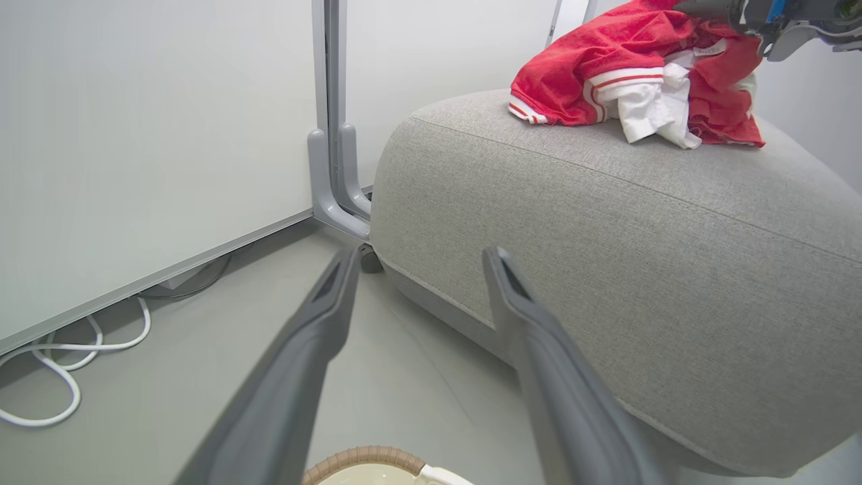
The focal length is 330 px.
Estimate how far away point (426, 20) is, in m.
0.741
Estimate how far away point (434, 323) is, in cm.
56.8
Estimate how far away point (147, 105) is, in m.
0.397
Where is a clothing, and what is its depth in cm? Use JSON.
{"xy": [606, 75], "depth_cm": 31.4}
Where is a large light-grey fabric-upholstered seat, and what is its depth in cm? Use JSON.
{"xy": [687, 250], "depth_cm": 26.5}
